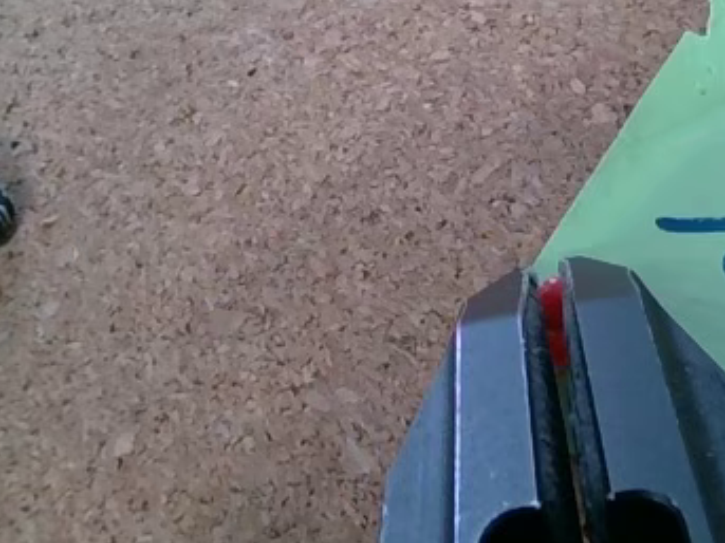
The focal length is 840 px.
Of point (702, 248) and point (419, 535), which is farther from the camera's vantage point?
point (702, 248)

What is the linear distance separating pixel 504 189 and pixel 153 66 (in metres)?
0.074

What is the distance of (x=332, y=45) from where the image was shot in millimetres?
152

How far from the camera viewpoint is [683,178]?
0.355 feet

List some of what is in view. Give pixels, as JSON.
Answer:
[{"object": "red pushpin", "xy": [552, 317]}]

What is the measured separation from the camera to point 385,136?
139mm

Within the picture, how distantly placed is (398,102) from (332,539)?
72 millimetres

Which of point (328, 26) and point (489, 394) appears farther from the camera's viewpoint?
point (328, 26)

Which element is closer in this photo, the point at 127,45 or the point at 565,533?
the point at 565,533

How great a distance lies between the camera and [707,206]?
0.105 metres

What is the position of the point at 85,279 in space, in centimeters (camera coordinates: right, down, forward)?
(-4.5, 0.1, 14.4)

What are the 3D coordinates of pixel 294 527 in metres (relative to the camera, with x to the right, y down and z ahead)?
(-0.009, 0.035, 0.115)

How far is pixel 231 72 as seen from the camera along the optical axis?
0.155 metres

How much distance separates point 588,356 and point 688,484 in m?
0.018

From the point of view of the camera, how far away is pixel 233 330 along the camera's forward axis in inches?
5.16

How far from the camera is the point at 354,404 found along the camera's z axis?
0.120 metres

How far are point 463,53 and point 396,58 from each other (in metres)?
0.012

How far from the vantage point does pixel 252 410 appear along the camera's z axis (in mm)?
124
